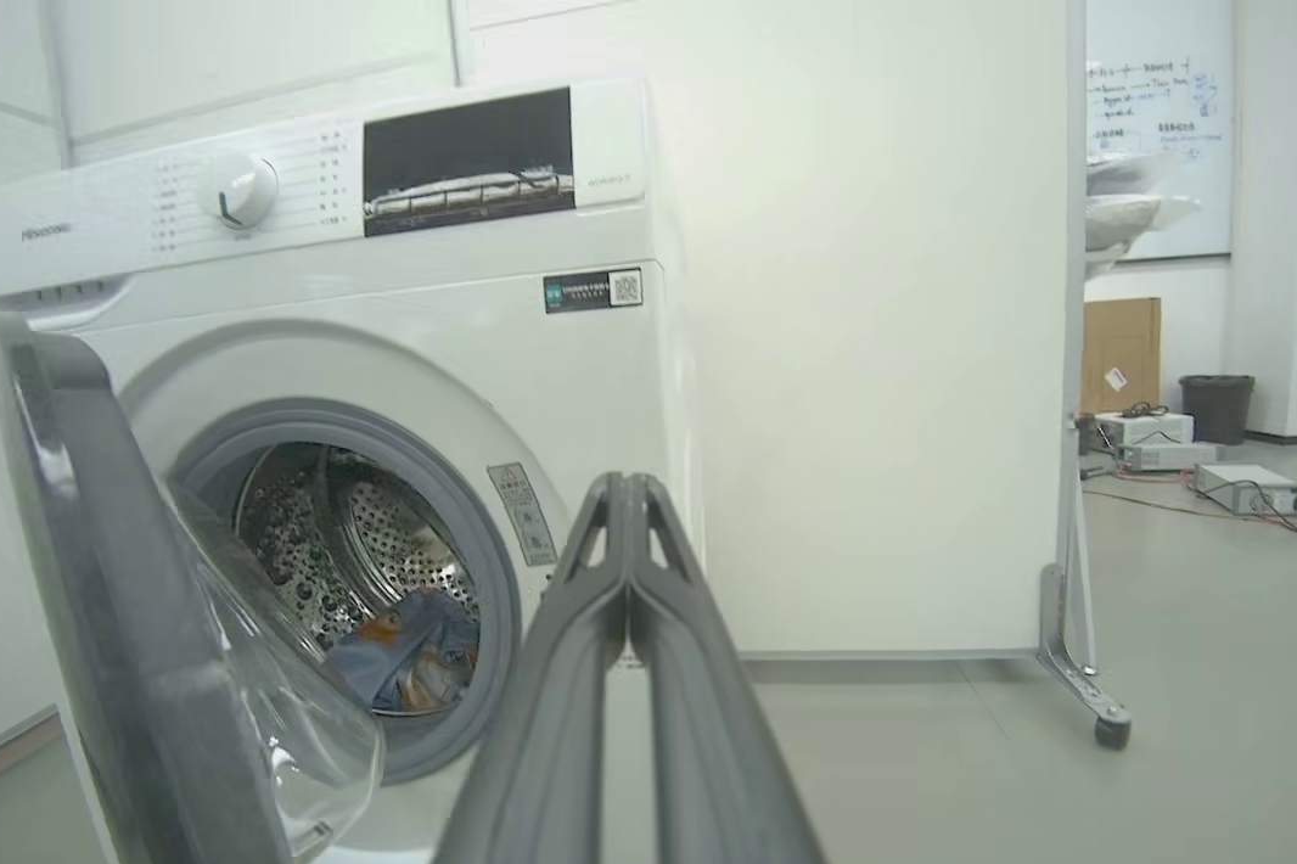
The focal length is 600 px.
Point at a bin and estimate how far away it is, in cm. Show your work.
Position in the image: (1214, 408)
Edge pixels: (1182, 410), (1248, 410)
Size in pixels = 1248 - 1182 = 66 px
Actual size ≈ 25.6 cm
Distance = focal length × actual size / size in pixels = 600 × 25.6 / 66 = 232.7 cm
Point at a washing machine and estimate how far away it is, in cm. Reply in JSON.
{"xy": [338, 315], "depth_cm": 36.6}
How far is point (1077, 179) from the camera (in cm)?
79.2
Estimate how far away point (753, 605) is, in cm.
102.4
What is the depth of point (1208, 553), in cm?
139.4
